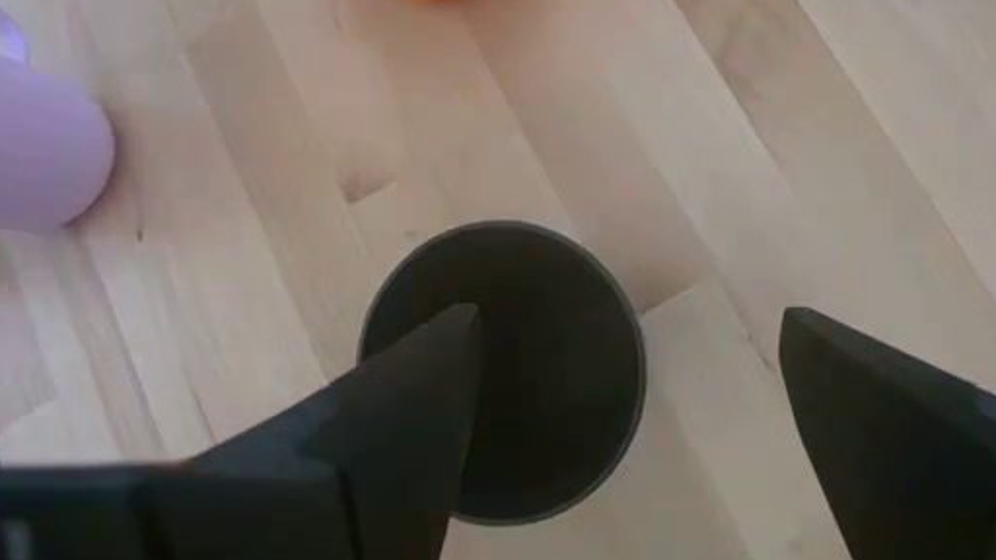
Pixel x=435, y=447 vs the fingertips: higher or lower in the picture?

Pixel x=435, y=447 is lower in the picture.

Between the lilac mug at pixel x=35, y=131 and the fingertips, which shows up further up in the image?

The lilac mug at pixel x=35, y=131 is further up in the image.

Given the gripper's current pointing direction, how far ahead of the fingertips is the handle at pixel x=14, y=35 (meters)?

Depth-wise, along the approach, the handle at pixel x=14, y=35 lies in front of the fingers by 0.239 meters.

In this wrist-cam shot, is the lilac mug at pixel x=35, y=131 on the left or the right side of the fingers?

To bring the tool in line with the lilac mug at pixel x=35, y=131, nudge it left.

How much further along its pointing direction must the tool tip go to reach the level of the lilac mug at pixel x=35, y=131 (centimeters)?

The fingertips would draw level with the lilac mug at pixel x=35, y=131 after a forward move of 18.8 centimeters.

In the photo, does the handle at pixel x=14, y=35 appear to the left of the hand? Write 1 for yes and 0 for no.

1

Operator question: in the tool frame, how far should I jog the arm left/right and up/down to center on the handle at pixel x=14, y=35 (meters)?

The in-plane displacement from the gripper axis to the handle at pixel x=14, y=35 amounts to 0.302 meters left and 0.040 meters up.

